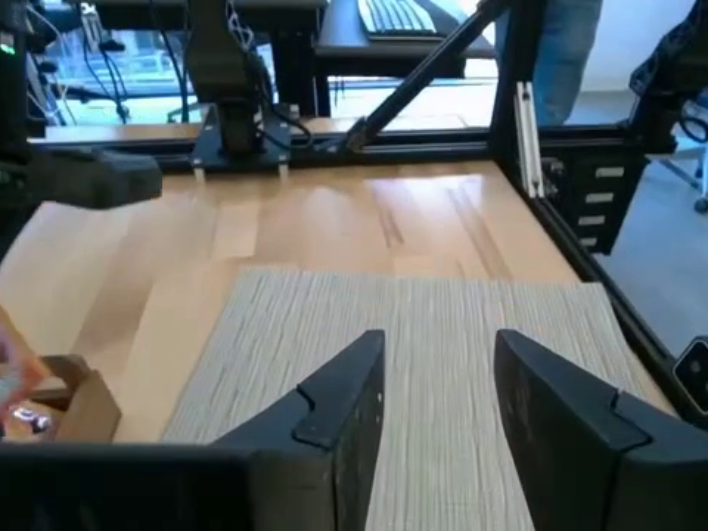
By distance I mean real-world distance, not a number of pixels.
**Straight-line distance, the point at [584, 28] to the point at [261, 245]?**
about 147.7 centimetres

**Give the depth of the point at [584, 28] relative to the camera.**
about 148.6 centimetres

**how far behind the point at [42, 397], depth-wise, is the point at [291, 378]?**
about 6.9 centimetres

**Please identify which of the point at [261, 245] and the point at [165, 151] is nearest the camera.**
the point at [261, 245]

**Let me know the depth of the point at [193, 232].**
about 55.0 centimetres

**How much distance separates the camera from the point at [537, 407]?**
about 7.8 centimetres

**What is the distance between the point at [291, 378] and the point at [193, 232], measured point to point?**
about 24.6 centimetres

**What distance is there between the point at [42, 397] and the point at [537, 407]?**
about 33.2 centimetres

